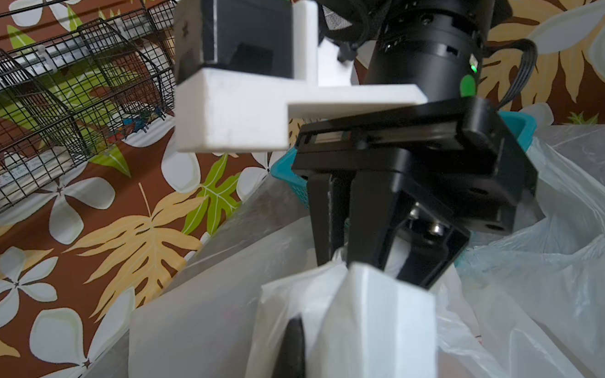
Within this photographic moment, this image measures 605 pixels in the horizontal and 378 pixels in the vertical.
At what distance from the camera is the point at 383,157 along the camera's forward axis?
11.9 cm

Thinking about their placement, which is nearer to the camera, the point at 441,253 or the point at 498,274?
the point at 441,253

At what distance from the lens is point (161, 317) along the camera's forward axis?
474mm

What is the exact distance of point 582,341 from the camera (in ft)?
0.85

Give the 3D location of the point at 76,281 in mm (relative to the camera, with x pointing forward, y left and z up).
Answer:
(490, 352, -133)

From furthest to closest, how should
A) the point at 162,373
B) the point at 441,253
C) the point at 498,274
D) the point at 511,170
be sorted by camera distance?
the point at 162,373 → the point at 498,274 → the point at 441,253 → the point at 511,170

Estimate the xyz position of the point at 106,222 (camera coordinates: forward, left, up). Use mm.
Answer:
(515, 324, -51)

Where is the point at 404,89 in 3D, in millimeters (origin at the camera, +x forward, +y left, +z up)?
(117, -40, 37)

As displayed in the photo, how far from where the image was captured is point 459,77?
0.431ft

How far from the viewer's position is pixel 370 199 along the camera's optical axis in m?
0.12

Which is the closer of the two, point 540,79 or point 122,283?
point 122,283

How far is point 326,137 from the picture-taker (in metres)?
0.15

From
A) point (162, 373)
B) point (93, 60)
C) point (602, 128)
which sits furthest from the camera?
point (602, 128)

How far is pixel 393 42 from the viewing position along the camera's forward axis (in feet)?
0.47

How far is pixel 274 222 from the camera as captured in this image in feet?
2.03

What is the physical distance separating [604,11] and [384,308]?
68.8 cm

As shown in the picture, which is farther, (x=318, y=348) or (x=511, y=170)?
(x=511, y=170)

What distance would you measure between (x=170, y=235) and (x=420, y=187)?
0.58 m

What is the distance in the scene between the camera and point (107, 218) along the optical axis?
516 millimetres

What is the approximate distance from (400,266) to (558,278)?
0.827 ft

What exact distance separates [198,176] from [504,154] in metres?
0.61

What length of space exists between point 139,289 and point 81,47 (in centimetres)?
38.8

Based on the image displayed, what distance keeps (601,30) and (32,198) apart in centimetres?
91.6
